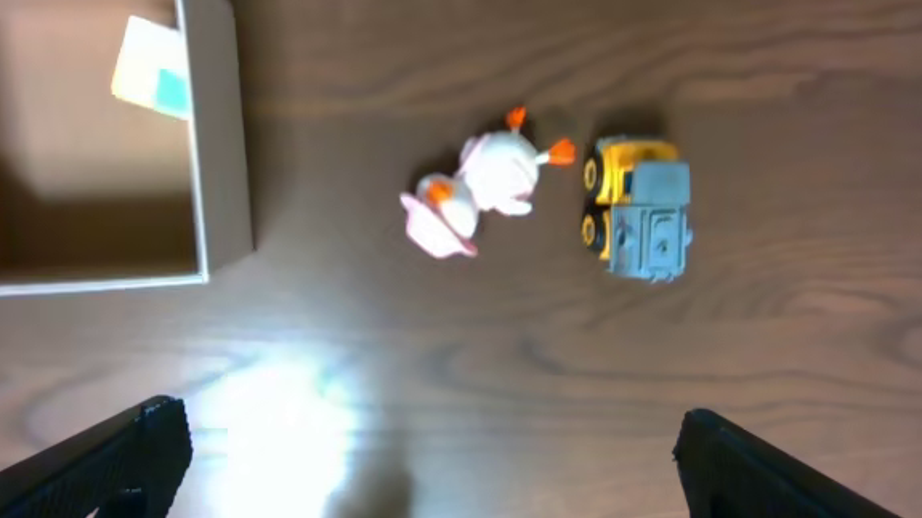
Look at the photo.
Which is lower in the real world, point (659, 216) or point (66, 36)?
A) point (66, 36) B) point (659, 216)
A
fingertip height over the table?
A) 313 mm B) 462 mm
A
